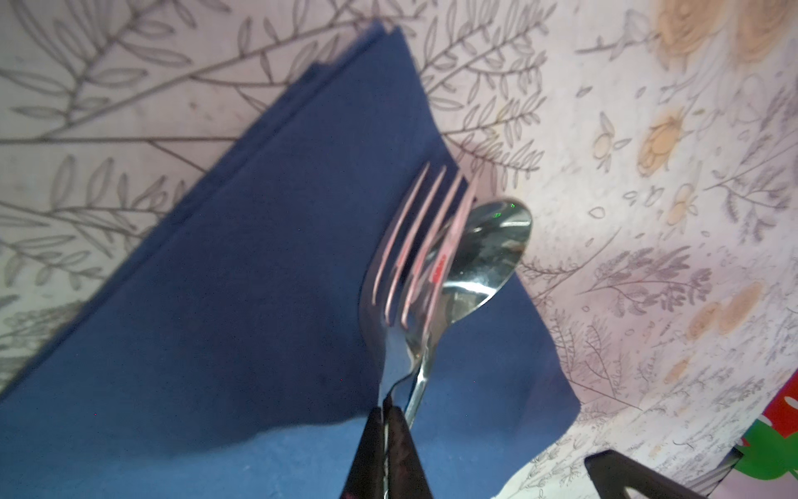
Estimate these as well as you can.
What's the hand-relative offset to the fork at x=405, y=241?
Answer: Right by 0.6 cm, up by 5.8 cm, forward by 1.0 cm.
